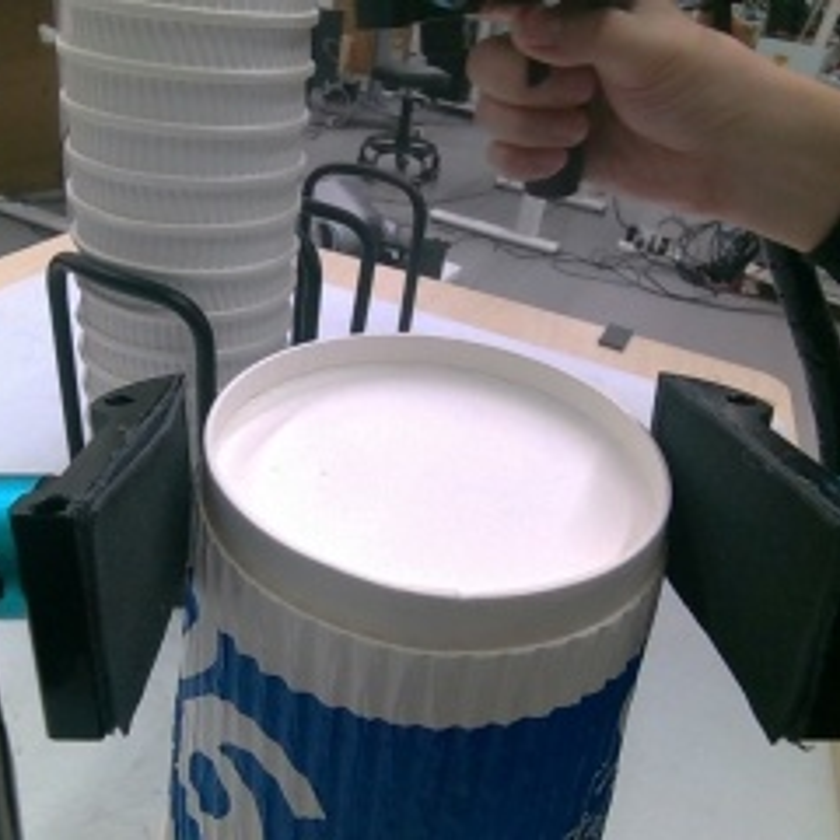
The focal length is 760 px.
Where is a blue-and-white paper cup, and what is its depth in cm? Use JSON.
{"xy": [428, 575], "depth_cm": 7.5}
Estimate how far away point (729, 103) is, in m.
0.270
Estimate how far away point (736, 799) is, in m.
0.256
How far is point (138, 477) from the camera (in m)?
0.080
